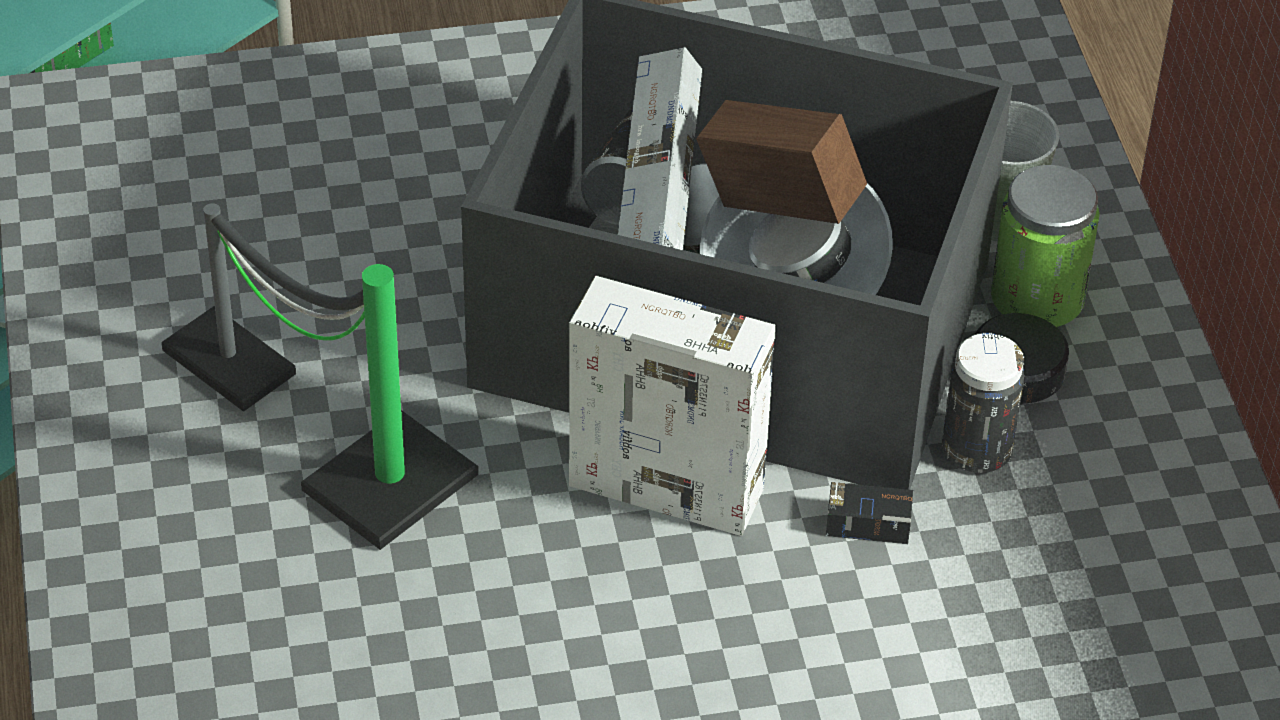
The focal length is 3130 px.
Okay, and how long is the block located at (782, 161)? (Unit: m) ~0.14 m.
Okay, and how long is the can located at (800, 247)? (Unit: m) ~0.09 m.
Determine the physical width of the block located at (782, 161). (Unit: m) ~0.09 m.
Does the jar located at (983, 403) measure less than 0.1 m from side to side? Reply YES or NO. YES.
will need to grip the box located at (669, 404), how wide is it
(Unit: m) ~0.17 m.
